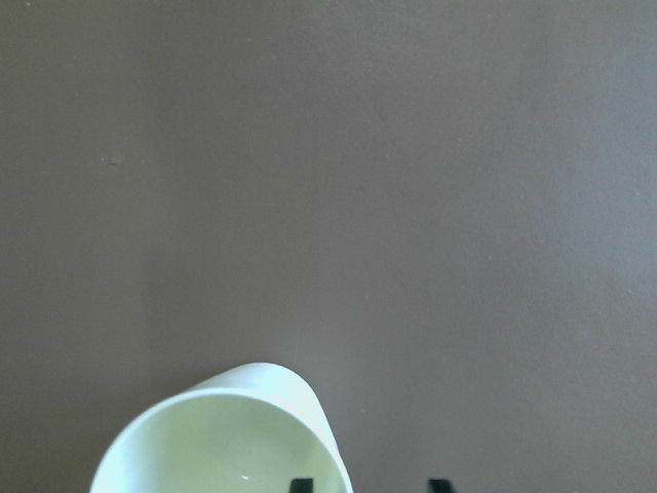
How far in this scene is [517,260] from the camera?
0.728 ft

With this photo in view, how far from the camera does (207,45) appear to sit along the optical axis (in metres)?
0.224

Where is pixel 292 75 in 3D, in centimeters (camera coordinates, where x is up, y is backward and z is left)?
(8.0, -22.4, 1.8)

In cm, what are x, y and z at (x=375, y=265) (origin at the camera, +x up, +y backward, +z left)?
(-1.0, -22.2, -2.1)

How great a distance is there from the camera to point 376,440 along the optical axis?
0.219 metres

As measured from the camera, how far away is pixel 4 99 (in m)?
0.224

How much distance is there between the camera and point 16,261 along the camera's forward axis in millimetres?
222

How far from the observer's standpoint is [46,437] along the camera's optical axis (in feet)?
0.719

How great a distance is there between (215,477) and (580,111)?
23.7cm

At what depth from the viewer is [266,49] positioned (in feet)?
0.736

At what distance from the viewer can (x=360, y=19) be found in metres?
0.225

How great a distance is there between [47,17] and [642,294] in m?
0.310

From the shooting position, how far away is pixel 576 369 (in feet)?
0.724

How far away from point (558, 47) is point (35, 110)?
250 mm

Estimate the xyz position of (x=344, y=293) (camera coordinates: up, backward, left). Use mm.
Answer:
(-22, -221, -7)

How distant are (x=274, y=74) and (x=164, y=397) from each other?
0.524 ft

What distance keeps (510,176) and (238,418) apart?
0.168m

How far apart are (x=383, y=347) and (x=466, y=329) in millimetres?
40
